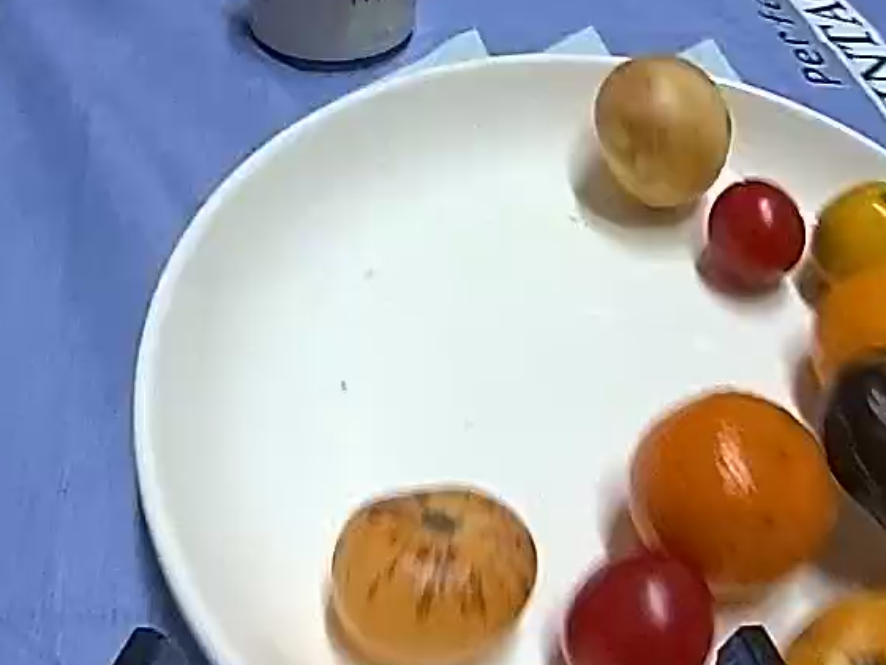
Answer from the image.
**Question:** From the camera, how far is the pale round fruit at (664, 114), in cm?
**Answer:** 26.8 cm.

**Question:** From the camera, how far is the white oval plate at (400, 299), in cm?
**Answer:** 26.5 cm.

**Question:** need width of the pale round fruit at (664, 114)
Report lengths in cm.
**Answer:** 4.0 cm.

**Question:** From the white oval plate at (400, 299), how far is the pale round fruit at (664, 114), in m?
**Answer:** 0.093 m.

